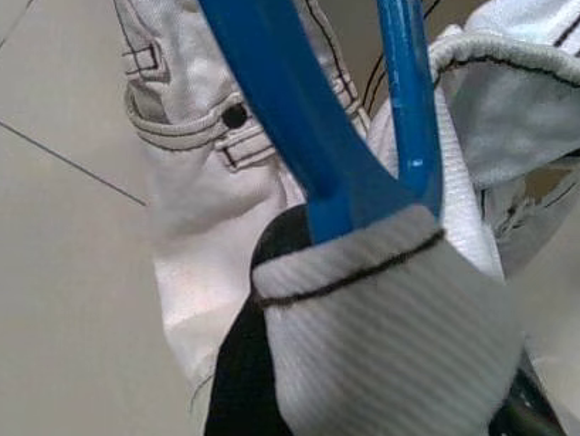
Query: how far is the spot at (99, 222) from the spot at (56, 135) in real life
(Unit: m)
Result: approx. 0.145 m
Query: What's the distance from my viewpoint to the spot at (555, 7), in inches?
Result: approx. 5.0 in
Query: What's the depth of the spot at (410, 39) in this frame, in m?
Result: approx. 0.077 m
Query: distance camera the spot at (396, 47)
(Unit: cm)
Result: approx. 7.7 cm
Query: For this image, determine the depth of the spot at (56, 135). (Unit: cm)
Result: approx. 79.9 cm
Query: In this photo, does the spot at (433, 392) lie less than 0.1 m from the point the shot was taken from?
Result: yes
